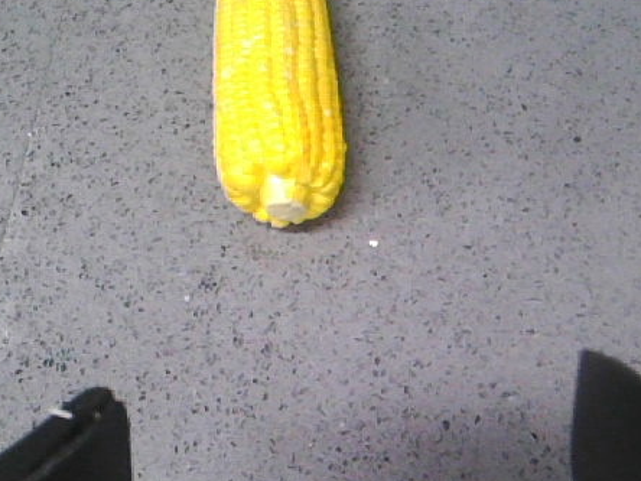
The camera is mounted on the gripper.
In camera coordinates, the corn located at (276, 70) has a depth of 268 mm.
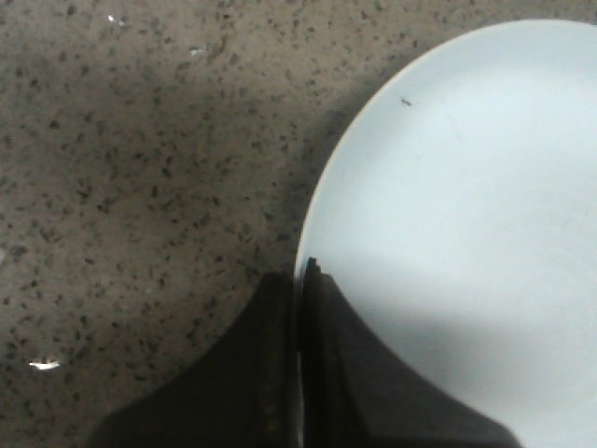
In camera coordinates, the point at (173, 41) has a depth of 140 mm.
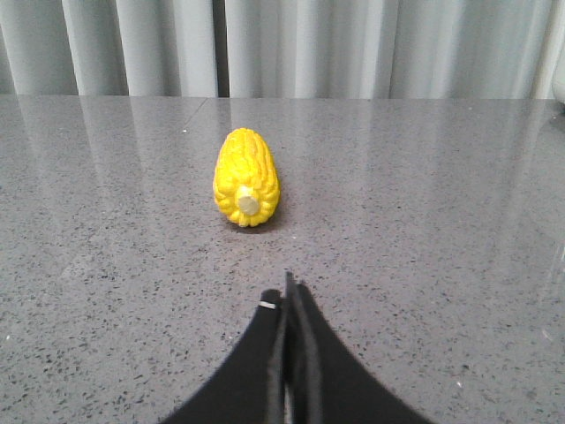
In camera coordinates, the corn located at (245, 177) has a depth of 310 mm.
